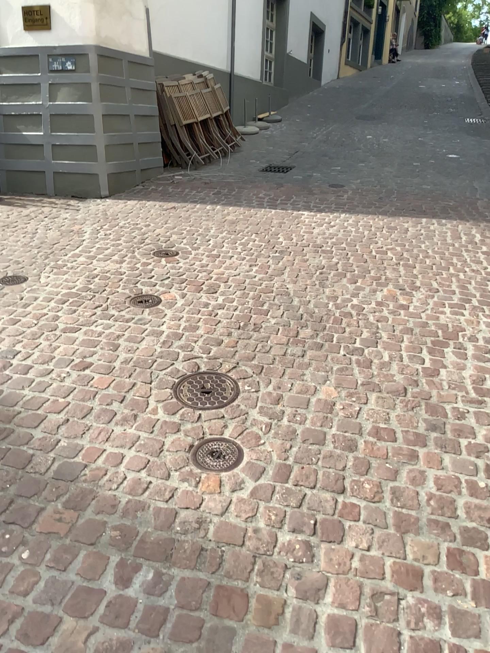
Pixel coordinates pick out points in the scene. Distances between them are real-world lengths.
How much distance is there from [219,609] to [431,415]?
4.11 feet

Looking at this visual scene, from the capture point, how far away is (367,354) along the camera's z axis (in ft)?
9.04

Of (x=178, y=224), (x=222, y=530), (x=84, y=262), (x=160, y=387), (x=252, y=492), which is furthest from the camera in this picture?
(x=178, y=224)

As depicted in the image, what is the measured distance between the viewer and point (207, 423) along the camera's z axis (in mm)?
2240

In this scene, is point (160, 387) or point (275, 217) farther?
point (275, 217)

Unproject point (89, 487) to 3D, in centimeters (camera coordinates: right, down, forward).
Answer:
(-54, 59, 190)

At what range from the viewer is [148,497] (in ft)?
6.15

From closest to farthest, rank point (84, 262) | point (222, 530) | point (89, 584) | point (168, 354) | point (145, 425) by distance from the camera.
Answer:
point (89, 584)
point (222, 530)
point (145, 425)
point (168, 354)
point (84, 262)

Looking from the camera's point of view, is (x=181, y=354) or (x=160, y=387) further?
(x=181, y=354)

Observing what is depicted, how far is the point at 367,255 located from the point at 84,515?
2887 mm

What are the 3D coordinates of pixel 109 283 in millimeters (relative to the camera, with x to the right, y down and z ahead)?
(-844, -228, 3410)

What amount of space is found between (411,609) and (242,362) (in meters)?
1.37

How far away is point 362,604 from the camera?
1.55 m

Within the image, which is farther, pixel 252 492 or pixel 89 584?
pixel 252 492

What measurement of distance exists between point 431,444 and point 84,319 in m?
1.88

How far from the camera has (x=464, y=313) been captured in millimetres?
3189

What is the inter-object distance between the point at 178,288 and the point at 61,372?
107cm

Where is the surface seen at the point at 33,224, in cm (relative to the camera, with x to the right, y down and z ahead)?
(-180, -81, 462)

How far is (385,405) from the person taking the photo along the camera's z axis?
238 centimetres

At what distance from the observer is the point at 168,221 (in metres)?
4.75

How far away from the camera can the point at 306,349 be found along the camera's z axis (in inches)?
110

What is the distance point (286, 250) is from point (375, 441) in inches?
85.9

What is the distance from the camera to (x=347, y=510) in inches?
72.7
